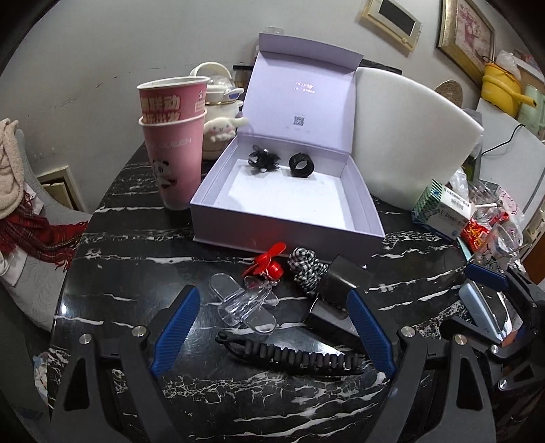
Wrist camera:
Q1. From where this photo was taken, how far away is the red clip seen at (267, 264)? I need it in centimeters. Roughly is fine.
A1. roughly 20 centimetres

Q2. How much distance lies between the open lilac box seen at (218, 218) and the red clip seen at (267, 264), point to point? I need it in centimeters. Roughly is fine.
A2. roughly 7 centimetres

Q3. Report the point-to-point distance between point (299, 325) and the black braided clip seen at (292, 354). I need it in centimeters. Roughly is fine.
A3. roughly 5 centimetres

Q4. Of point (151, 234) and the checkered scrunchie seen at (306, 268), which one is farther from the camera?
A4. point (151, 234)

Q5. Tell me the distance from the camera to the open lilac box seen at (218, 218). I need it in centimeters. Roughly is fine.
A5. roughly 22 centimetres

